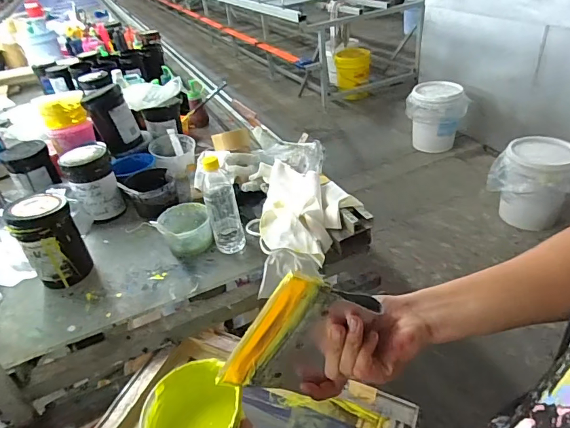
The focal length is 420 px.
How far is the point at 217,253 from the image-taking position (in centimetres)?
89.5

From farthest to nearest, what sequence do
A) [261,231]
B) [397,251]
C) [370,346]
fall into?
[397,251]
[261,231]
[370,346]

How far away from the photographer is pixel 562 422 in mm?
261

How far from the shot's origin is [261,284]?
33.59 inches

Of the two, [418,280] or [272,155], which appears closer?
[272,155]

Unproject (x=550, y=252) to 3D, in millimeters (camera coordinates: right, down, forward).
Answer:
(266, 38, 418)

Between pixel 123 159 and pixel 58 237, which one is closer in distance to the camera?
pixel 58 237

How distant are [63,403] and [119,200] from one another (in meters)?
0.474

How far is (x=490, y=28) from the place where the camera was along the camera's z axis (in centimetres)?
245.0

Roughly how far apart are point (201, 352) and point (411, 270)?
1.384 m

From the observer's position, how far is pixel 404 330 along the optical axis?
417 mm

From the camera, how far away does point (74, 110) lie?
117.8 centimetres

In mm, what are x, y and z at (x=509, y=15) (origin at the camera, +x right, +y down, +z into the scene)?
(1239, -1093, 2301)

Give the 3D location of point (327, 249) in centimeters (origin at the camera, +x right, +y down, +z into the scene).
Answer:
(9.0, 7.6, 88.9)

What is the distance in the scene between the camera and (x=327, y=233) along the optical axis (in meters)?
0.905

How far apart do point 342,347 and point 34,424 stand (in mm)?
645

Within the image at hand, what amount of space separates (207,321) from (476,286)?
1.852 feet

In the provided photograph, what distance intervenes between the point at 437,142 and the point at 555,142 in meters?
0.817

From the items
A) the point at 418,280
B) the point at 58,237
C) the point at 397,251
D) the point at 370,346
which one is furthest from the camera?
the point at 397,251

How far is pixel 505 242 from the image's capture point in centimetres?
196.7

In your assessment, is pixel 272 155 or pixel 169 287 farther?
pixel 272 155

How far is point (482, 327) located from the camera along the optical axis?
408mm

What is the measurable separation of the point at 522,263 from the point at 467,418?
1.167 meters
